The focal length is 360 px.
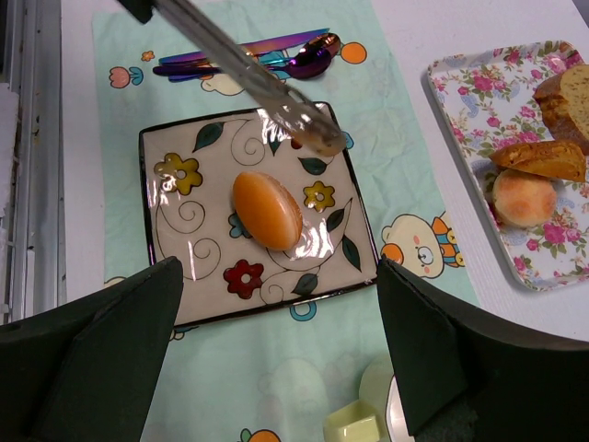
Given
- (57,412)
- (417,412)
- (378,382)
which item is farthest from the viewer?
(378,382)

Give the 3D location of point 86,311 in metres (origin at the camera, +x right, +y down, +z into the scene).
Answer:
(-0.051, 0.021, 0.087)

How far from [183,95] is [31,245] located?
0.225 metres

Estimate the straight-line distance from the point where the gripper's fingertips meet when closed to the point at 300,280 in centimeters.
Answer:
19.6

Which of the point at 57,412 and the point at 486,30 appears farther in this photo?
the point at 486,30

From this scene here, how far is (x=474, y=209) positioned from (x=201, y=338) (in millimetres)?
316

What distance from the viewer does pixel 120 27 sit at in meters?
0.441

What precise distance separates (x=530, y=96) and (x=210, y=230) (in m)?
0.426

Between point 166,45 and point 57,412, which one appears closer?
point 57,412

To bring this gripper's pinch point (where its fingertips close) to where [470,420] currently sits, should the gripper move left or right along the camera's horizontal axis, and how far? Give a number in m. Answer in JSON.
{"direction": "right", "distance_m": 0.042}

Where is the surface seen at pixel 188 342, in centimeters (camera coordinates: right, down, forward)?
(-9.8, 10.6, 32.9)

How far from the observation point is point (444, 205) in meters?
0.394

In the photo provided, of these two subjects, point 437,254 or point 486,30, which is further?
point 486,30

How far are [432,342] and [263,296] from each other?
0.251 m

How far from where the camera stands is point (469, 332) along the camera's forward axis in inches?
2.94

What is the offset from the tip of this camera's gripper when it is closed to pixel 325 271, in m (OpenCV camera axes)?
(0.036, 0.026, 0.198)

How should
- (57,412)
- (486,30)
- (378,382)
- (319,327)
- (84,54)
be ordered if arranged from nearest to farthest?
(57,412) → (378,382) → (319,327) → (84,54) → (486,30)

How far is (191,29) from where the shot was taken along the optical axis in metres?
0.230

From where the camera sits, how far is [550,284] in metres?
0.365

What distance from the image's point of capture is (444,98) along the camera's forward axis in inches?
17.29

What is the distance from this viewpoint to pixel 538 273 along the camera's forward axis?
0.374 m

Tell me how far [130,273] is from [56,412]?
29.7 cm

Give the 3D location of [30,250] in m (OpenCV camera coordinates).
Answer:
(-0.262, 0.023, 0.354)

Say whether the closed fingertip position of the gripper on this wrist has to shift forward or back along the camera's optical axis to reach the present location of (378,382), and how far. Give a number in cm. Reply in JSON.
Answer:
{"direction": "forward", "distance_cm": 10.4}

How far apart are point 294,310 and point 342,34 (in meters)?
0.354

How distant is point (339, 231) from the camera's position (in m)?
0.362

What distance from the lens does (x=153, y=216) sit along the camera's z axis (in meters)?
0.351
